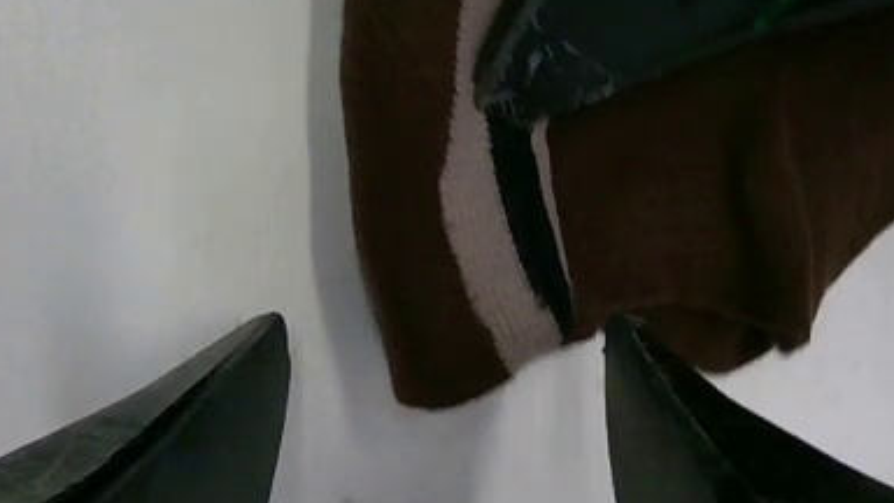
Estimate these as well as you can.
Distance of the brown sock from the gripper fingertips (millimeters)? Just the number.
70
